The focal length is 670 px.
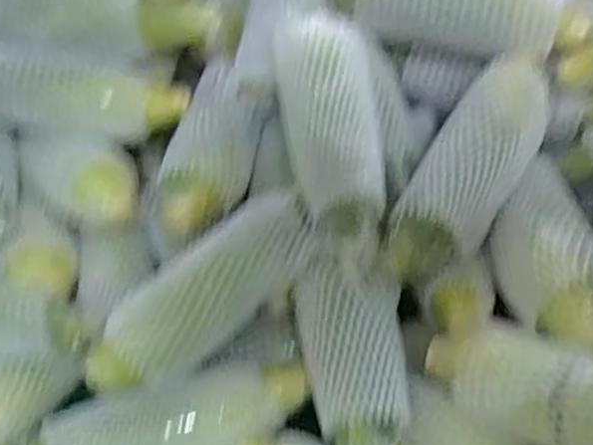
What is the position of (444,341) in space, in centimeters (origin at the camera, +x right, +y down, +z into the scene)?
(11.5, 9.4, 52.8)

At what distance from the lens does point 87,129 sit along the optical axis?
61.2cm

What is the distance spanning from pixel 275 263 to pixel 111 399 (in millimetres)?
165

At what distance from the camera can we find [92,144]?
0.613 m

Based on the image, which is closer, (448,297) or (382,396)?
(382,396)

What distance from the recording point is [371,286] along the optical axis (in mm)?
505

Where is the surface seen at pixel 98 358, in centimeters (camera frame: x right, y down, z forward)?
(-15.4, 10.6, 51.0)

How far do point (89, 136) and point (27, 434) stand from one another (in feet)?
0.868

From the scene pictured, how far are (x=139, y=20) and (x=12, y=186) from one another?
7.46 inches

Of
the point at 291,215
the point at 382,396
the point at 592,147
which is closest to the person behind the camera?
the point at 382,396

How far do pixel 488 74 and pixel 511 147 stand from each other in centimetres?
8.0

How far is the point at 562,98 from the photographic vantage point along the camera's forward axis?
0.607 metres

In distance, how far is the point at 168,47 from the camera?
0.643m

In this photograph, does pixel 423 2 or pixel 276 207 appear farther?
pixel 423 2

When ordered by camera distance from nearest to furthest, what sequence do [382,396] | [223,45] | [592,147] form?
1. [382,396]
2. [592,147]
3. [223,45]

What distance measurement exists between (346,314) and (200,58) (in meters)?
0.313

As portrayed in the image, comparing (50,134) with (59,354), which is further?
(50,134)

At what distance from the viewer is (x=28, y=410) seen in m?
0.518

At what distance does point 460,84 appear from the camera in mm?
658

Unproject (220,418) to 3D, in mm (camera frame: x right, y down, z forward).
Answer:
(-60, 154, 516)

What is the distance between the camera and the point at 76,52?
628 millimetres

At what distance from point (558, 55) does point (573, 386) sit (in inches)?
12.02

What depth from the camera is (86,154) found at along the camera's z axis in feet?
2.016
